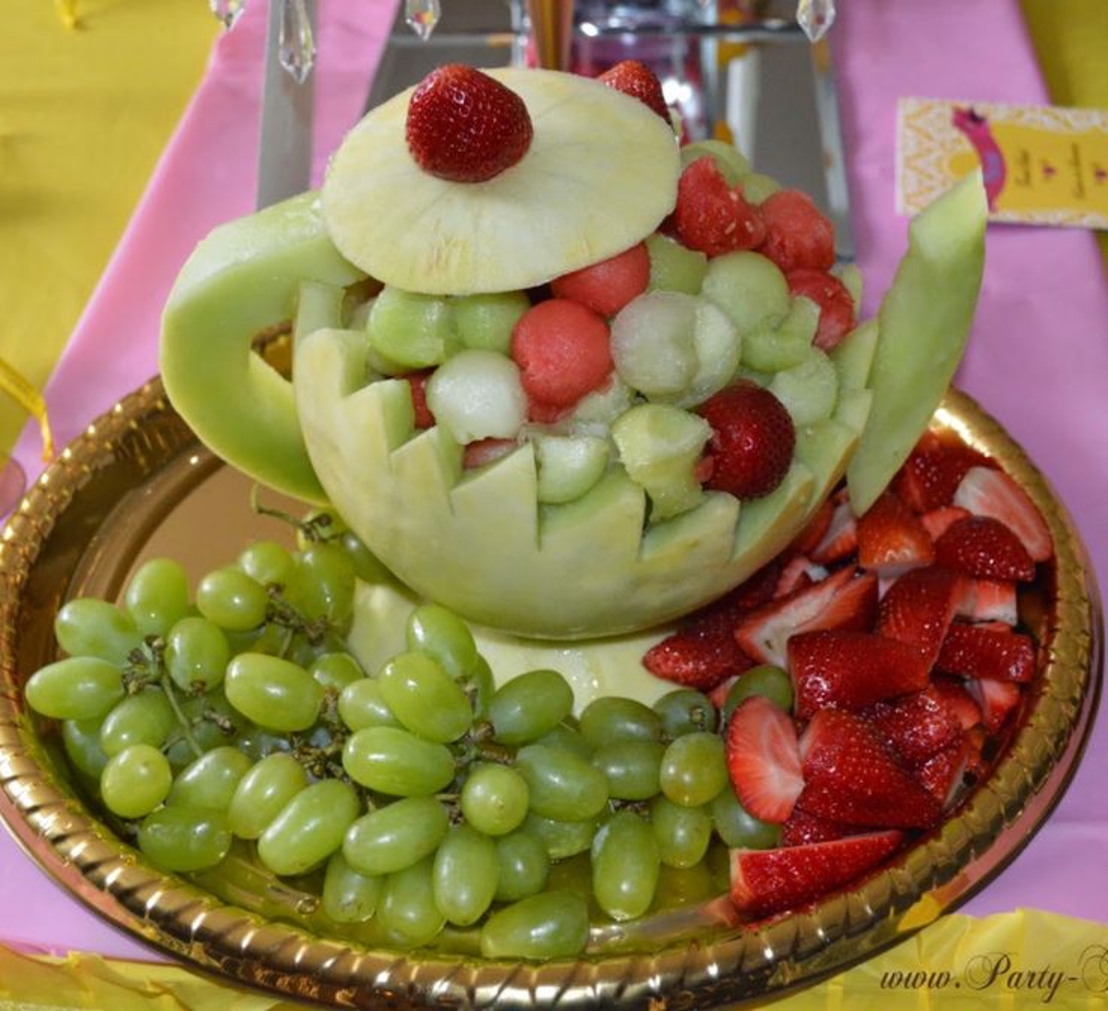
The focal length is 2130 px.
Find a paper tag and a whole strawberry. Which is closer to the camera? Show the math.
Paper tag: at (1007, 158), depth ≈ 80.9 cm
Whole strawberry: at (465, 125), depth ≈ 51.9 cm
Compare the depths: 51.9 < 80.9
Closer to the camera: whole strawberry
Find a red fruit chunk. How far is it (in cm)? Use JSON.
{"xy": [803, 871], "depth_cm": 54.5}
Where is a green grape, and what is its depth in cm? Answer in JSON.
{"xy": [396, 762], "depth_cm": 53.8}
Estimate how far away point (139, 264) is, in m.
0.79
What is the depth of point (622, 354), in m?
0.53
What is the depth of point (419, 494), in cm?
53.7
